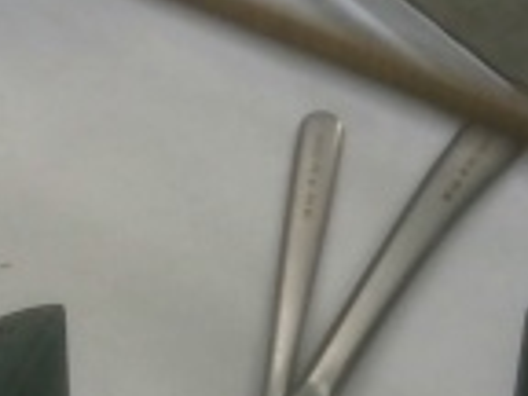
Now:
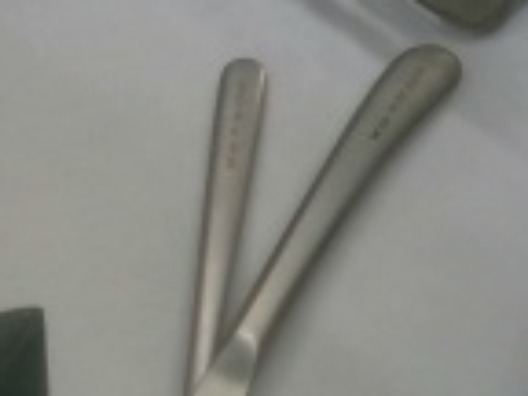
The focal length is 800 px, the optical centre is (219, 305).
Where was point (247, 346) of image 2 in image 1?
[318, 393]
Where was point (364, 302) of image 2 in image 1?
[428, 356]
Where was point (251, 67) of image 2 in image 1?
[328, 121]
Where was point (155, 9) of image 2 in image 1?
[239, 57]
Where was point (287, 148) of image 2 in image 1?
[360, 202]
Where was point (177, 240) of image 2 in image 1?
[252, 283]
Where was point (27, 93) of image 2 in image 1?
[114, 130]
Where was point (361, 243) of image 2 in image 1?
[426, 299]
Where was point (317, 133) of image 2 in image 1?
[388, 189]
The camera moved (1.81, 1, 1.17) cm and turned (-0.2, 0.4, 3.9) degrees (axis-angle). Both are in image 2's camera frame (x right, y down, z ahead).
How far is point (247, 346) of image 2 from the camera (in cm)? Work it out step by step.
Match in image 1: (318, 393)
Lens distortion: small
With the camera's turn undone = (318, 393) rotated by (0.2, -0.4, -3.9) degrees = (318, 383)
Shift in x = 318 - 247 = 71 px
Pixels from centre = 318 - 219 = 99 px
Depth = (focal length * move right - pixels from centre * move ahead) / shift = (800 * 1.81 - 99 * 1.17) / 71 = (1448 - 115.83) / 71 = 1332.17 / 71 = 18.8 cm
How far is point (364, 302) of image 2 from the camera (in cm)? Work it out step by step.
Match in image 1: (428, 356)
Lens distortion: small
With the camera's turn undone = (428, 356) rotated by (0.2, -0.4, -3.9) degrees = (425, 339)
Shift in x = 425 - 364 = 61 px
Pixels from centre = 425 - 219 = 206 px
Depth = (focal length * move right - pixels from centre * move ahead) / shift = (800 * 1.81 - 206 * 1.17) / 61 = (1448 - 241.02) / 61 = 1206.98 / 61 = 19.8 cm
